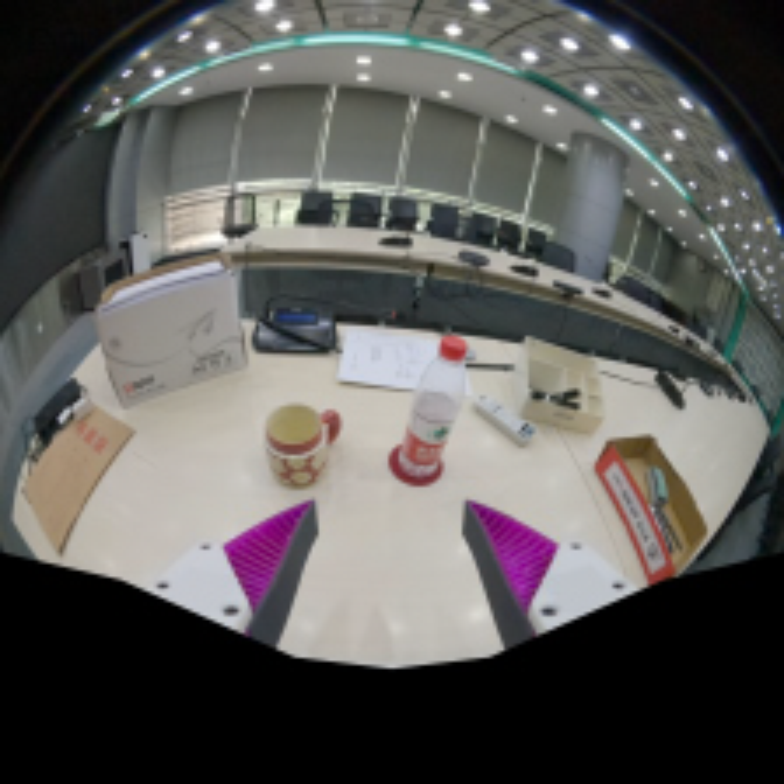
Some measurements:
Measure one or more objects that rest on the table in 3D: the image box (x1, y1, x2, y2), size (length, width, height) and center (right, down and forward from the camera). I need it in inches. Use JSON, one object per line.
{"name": "red patterned mug", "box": [266, 402, 343, 486], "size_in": [4.5, 3.4, 3.7], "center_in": [-5.0, 3.0, 16.7]}

